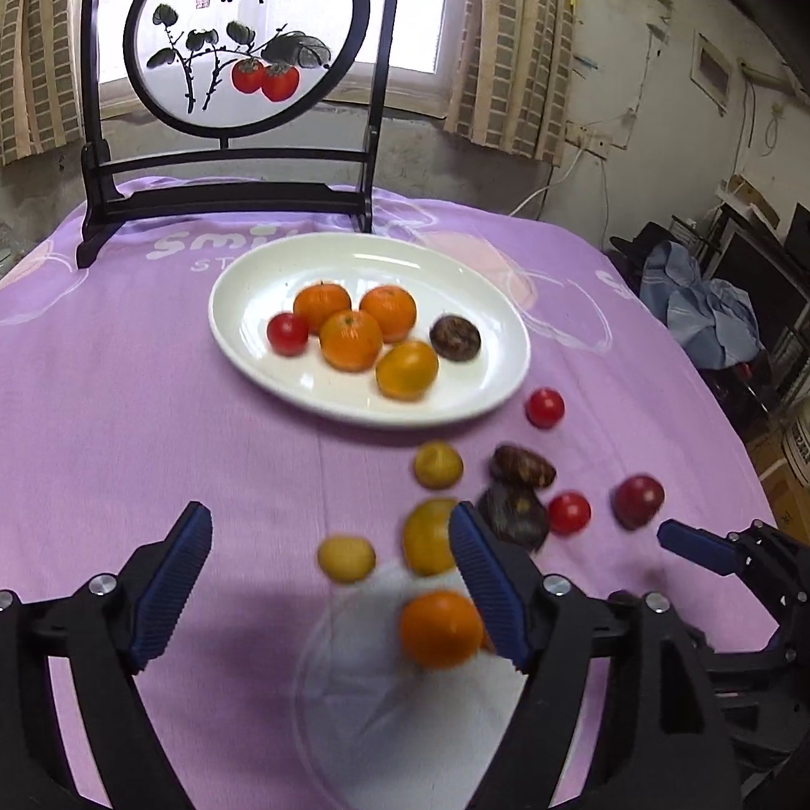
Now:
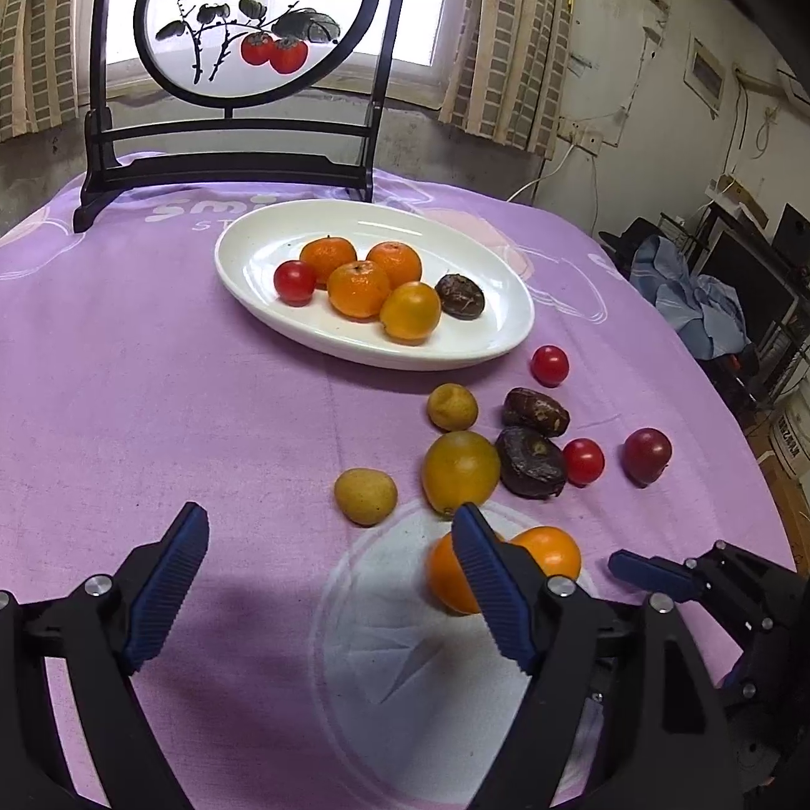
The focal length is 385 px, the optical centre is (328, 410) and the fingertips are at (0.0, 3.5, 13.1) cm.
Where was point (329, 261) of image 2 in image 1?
[321, 311]
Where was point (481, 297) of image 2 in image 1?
[477, 340]
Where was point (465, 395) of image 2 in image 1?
[450, 456]
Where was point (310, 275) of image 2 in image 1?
[302, 327]
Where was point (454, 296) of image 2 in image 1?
[449, 340]
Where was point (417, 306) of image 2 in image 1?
[407, 367]
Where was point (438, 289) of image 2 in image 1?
[432, 335]
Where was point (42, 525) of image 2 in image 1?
[57, 578]
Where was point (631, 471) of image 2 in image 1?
[621, 516]
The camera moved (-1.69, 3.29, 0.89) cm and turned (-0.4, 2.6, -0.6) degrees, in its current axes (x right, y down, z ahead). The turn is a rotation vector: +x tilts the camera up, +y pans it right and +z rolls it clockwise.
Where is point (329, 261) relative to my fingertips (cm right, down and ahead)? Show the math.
In image 1: (321, 311)
Lens distortion: too large to triangulate
Estimated depth ≈ 26.2 cm
Right of the camera ≈ 0.0 cm
Down from the camera ≈ -10.7 cm
From the fingertips = (right, down, depth) − fingertips = (0.0, -10.7, 26.2) − (0.0, 3.5, 13.1) = (0.0, -14.2, 13.1) cm
Between the fingers? no
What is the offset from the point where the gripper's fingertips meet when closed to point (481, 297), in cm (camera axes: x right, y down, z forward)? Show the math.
In image 1: (477, 340)
Lens distortion: too large to triangulate
Estimated depth ≈ 27.8 cm
Right of the camera ≈ 12.0 cm
Down from the camera ≈ -8.9 cm
From the fingertips = (right, down, depth) − fingertips = (12.0, -8.9, 27.8) − (0.0, 3.5, 13.1) = (12.0, -12.4, 14.7) cm
Between the fingers? no
